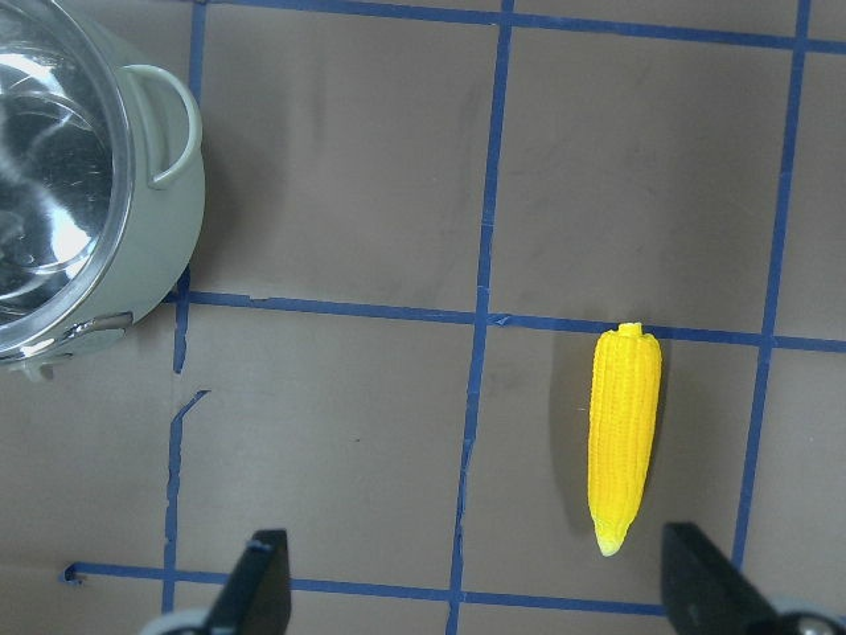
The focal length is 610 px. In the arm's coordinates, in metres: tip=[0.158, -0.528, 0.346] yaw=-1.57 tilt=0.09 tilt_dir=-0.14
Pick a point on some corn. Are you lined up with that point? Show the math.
Corn: pixel (627, 357)
Going straight down, the gripper lands at: (439, 382)
Offset right in the image ≈ 0.139 m
Offset up in the image ≈ 0.021 m
Image right, in the arm's axes = (cos(yaw), sin(yaw)) = (cos(-1.57), sin(-1.57)) = (0.001, -1.000)
Image up, in the arm's axes = (-sin(yaw), cos(yaw)) = (1.000, 0.001)
Move = offset right * image right + offset up * image up = 0.139 * (0.001, -1.000) + 0.021 * (1.000, 0.001) = (0.021, -0.139) m
Goal = tip + move = (0.158, -0.528) + (0.021, -0.139) = (0.179, -0.667) m
Distance to move = sqrt(0.021^2 + (-0.139)^2) = 0.141 m
Lined up (within 0.02 m)? 0.141 >= 0.02, so no
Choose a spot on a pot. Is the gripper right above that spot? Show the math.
Pot: pixel (83, 171)
Going straight down, the gripper lands at: (439, 382)
Offset right in the image ≈ -0.256 m
Offset up in the image ≈ 0.166 m
Image right, in the arm's axes = (cos(yaw), sin(yaw)) = (cos(-1.57), sin(-1.57)) = (0.001, -1.000)
Image up, in the arm's axes = (-sin(yaw), cos(yaw)) = (1.000, 0.001)
Move = offset right * image right + offset up * image up = -0.256 * (0.001, -1.000) + 0.166 * (1.000, 0.001) = (0.166, 0.256) m
Goal = tip + move = (0.158, -0.528) + (0.166, 0.256) = (0.324, -0.272) m
Distance to move = sqrt(0.166^2 + 0.256^2) = 0.305 m
Lined up (within 0.02 m)? 0.305 >= 0.02, so no
